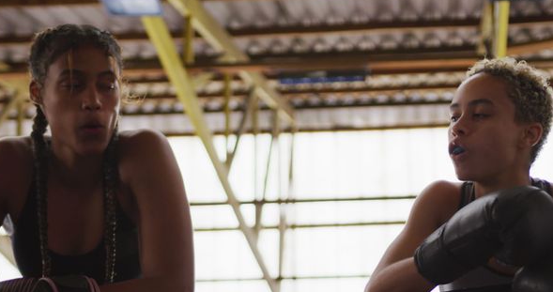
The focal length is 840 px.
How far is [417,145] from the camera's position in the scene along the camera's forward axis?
11.4m

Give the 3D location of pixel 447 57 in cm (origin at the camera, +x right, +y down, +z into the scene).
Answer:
(141, -73, 687)

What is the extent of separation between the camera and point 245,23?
8519mm

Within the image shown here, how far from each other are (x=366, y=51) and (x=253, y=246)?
2453mm

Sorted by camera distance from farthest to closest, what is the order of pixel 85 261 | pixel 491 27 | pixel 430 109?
pixel 430 109 > pixel 491 27 > pixel 85 261

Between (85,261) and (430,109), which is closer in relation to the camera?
(85,261)

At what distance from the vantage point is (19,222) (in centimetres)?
213

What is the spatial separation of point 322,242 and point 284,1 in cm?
419

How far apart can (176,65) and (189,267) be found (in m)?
5.02

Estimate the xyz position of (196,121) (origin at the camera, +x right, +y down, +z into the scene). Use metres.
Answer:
(-0.68, -0.21, 7.20)

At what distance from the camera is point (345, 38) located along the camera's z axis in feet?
29.1

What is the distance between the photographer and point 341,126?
11539 mm

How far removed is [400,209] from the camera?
11125mm

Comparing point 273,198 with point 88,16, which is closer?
point 88,16

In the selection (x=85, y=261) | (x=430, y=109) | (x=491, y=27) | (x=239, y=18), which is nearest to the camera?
(x=85, y=261)

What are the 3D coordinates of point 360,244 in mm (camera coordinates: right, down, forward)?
(1093, 1286, 10996)

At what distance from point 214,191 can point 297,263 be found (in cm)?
149

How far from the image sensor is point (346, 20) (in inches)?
333

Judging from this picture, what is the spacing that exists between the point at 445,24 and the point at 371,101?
2.84 metres

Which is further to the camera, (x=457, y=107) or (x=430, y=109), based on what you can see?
(x=430, y=109)

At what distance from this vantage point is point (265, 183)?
1016cm

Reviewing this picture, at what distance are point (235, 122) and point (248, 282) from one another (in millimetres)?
2133

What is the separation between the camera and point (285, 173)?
11.4 metres
